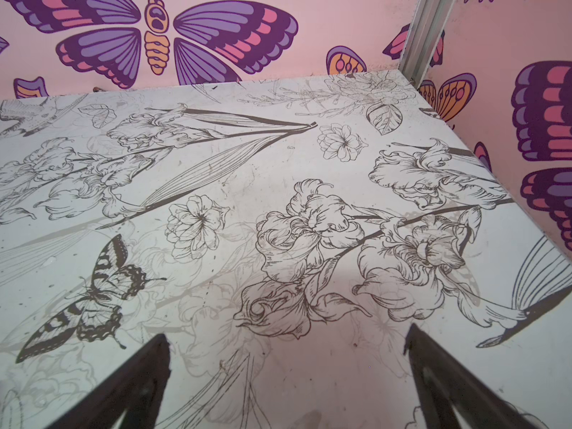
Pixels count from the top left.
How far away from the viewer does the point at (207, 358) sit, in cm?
15.5 cm
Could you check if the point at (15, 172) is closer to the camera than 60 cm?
yes
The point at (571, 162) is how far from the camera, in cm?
22.6 cm
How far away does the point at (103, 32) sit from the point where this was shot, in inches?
13.0 in
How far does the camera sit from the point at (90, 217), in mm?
220 mm
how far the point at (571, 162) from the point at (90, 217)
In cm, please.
45.2 cm
